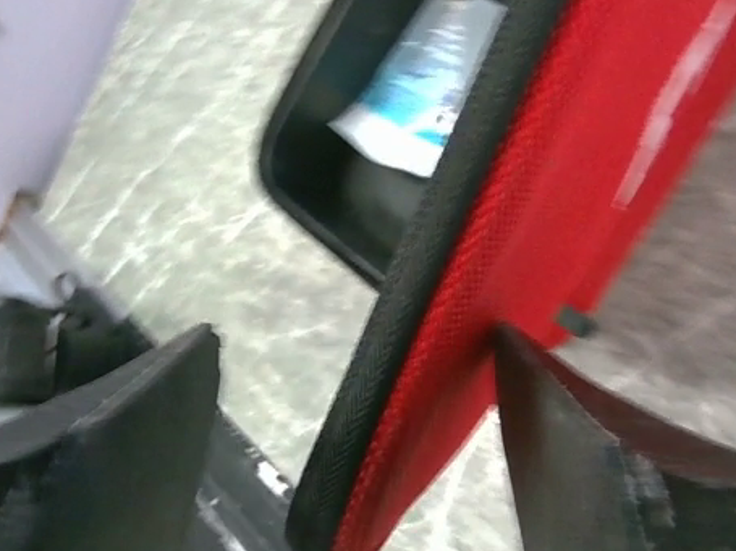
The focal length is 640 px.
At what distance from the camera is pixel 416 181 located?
1.464 feet

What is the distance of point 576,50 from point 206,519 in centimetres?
49.4

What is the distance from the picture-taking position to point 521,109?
0.099 metres

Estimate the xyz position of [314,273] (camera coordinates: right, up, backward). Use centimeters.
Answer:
(-4.1, 0.1, -49.0)

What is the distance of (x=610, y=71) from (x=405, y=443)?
8.1cm

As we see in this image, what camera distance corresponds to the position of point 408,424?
4.69 inches

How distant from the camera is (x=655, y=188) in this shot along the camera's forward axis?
32.9cm

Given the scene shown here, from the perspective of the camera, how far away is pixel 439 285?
10.6 cm

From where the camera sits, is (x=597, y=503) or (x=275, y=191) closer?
(x=597, y=503)

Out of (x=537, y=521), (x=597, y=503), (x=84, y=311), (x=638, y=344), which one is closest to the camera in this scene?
(x=597, y=503)

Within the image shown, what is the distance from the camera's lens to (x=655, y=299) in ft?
1.144

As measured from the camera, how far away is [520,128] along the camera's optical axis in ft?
0.328

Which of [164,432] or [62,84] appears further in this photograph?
[62,84]

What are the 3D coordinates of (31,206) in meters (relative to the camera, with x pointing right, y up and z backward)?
(-0.398, 0.082, -0.752)

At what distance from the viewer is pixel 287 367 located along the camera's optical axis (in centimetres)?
49.1

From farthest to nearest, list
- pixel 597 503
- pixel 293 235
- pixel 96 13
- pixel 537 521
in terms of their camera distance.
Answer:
pixel 96 13 > pixel 293 235 > pixel 537 521 > pixel 597 503

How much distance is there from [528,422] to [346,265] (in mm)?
268

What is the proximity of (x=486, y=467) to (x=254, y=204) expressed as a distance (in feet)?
0.937

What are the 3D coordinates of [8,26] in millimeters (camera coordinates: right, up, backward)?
(-378, 262, -662)

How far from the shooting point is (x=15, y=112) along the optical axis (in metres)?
0.711

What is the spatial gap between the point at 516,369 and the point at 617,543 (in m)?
0.050

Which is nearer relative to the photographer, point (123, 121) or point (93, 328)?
point (93, 328)

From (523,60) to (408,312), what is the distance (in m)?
0.044
